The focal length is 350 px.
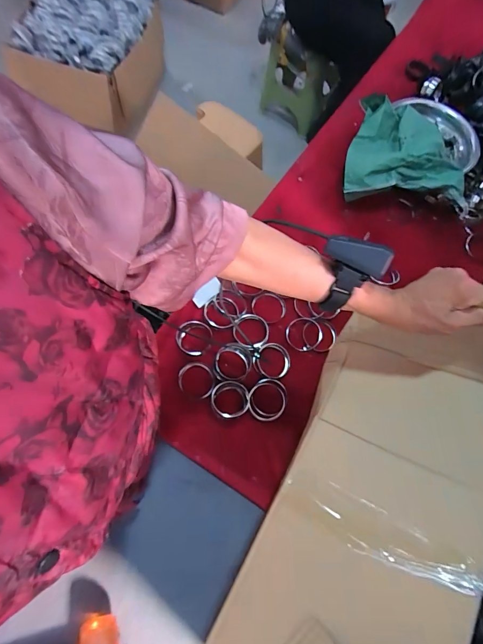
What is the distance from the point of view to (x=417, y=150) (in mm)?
806

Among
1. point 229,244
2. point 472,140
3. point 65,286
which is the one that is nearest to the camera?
point 65,286

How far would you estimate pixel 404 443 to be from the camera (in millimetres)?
442

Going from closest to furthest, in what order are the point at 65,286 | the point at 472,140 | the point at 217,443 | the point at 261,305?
the point at 65,286 < the point at 217,443 < the point at 261,305 < the point at 472,140

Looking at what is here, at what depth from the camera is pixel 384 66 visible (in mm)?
1054

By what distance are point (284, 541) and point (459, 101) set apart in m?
1.21

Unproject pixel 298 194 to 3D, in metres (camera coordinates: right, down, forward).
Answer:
(0.146, -0.327, 0.906)

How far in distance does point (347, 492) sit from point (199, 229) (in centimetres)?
35.7

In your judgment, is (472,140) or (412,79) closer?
(472,140)

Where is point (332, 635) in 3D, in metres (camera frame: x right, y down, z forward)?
(0.094, 0.324, 0.350)

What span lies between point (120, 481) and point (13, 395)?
167mm

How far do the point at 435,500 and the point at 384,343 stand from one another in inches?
8.16

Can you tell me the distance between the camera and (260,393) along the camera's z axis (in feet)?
2.23

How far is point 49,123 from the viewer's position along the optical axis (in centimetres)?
20.8

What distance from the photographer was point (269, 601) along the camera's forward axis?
0.38m

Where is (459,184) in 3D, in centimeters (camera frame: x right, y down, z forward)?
(50.9, -32.2, 81.7)

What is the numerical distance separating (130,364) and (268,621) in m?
0.33

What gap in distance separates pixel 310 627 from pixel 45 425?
1.174ft

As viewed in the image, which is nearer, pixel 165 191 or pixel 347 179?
pixel 165 191

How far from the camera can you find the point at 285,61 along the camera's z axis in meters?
1.65

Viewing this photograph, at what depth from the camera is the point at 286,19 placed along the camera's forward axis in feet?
5.17

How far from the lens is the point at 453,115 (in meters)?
0.93

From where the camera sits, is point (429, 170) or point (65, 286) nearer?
point (65, 286)
